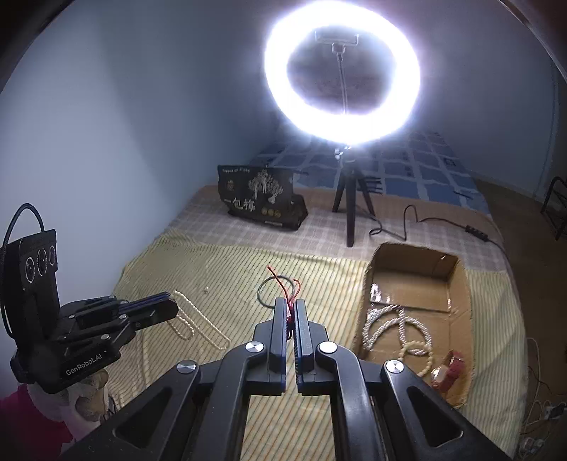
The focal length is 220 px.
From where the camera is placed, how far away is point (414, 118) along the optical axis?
1.128 meters

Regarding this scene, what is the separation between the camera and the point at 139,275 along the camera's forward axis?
479 millimetres

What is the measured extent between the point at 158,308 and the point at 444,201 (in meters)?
0.727

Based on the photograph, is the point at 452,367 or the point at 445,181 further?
the point at 445,181

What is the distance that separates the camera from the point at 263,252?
1.547 feet

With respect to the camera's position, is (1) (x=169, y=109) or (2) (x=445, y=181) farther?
(2) (x=445, y=181)

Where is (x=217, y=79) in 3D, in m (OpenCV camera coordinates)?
(-0.272, -0.665, 0.651)

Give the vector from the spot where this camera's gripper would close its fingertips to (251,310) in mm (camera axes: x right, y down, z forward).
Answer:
(-62, 77, 247)

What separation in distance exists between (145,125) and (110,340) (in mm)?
625

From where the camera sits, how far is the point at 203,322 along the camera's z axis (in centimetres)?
36.9

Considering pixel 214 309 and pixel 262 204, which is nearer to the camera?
pixel 214 309

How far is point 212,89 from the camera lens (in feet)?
2.131

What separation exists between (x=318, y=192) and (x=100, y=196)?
61.4 centimetres

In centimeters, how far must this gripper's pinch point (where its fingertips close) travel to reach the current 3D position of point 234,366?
6.5

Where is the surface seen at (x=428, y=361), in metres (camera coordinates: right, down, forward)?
(0.211, 0.169, 0.236)

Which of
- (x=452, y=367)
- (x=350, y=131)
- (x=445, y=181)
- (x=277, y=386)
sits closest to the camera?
(x=277, y=386)

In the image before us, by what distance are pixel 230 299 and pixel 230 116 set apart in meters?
0.776

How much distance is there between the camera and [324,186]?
66.2 cm

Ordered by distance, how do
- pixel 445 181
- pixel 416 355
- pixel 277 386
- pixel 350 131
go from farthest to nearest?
1. pixel 445 181
2. pixel 350 131
3. pixel 416 355
4. pixel 277 386

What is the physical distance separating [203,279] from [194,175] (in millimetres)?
441

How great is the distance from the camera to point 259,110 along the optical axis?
96.1 cm

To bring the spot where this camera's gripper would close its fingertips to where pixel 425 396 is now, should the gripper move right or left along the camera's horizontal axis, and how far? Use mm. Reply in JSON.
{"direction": "right", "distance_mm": 45}

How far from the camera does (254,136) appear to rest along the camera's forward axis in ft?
3.210

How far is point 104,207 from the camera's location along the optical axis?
0.416 metres

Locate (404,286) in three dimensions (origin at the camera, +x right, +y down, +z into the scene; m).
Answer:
(0.211, 0.070, 0.343)

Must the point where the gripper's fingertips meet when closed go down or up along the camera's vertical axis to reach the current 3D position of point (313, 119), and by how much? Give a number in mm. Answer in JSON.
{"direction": "up", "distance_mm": 262}

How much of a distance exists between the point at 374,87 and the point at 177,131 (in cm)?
60.4
